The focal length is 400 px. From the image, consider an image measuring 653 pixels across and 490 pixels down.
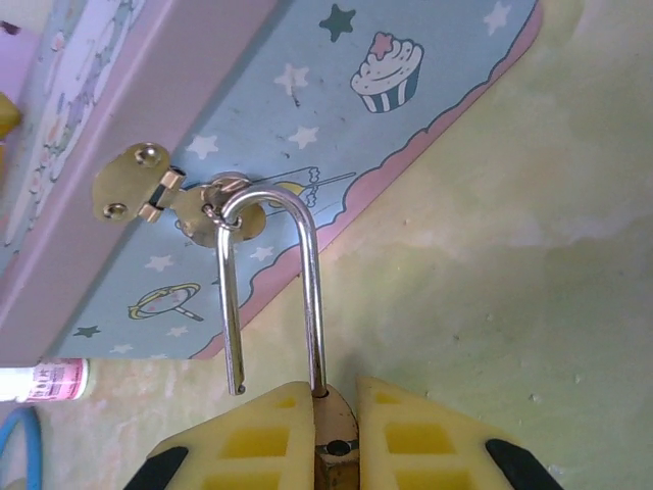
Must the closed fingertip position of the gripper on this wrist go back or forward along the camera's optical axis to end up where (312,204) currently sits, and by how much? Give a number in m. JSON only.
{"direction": "forward", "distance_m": 0.020}

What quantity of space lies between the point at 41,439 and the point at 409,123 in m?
0.35

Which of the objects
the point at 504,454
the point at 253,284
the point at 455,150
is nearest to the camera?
the point at 504,454

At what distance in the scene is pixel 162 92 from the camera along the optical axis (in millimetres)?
74

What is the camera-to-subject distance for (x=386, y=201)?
4.66 inches

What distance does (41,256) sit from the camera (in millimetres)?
88

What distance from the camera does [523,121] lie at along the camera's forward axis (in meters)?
0.10

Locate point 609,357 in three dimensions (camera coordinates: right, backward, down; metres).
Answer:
(0.053, -0.074, 0.021)

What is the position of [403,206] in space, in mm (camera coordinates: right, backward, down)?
(21, -113, -11)

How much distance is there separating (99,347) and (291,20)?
0.368ft

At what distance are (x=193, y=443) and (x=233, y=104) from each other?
6.4 cm

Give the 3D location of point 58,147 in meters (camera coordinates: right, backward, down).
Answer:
(-0.065, -0.094, -0.024)

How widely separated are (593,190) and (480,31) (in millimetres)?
43

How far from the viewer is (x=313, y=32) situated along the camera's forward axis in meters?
0.08

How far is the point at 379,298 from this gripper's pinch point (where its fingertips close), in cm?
3.2

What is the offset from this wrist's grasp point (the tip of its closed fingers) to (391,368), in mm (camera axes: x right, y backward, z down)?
(15, -12, -4)

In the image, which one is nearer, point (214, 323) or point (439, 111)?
point (439, 111)

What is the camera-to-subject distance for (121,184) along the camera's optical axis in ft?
0.27

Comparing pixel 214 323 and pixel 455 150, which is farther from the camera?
pixel 214 323

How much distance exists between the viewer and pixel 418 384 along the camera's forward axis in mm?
99

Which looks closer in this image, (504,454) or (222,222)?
(504,454)

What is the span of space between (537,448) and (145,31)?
0.11m

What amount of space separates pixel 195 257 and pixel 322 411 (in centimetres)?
5.4

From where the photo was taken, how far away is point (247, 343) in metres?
0.15

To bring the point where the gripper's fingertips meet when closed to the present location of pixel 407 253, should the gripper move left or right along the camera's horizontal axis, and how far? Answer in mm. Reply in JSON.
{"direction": "right", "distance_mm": 20}

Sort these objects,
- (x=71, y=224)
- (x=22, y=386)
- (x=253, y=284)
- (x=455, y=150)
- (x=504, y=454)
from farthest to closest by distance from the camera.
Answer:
(x=22, y=386) > (x=253, y=284) > (x=455, y=150) > (x=71, y=224) > (x=504, y=454)

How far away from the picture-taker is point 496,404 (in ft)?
0.28
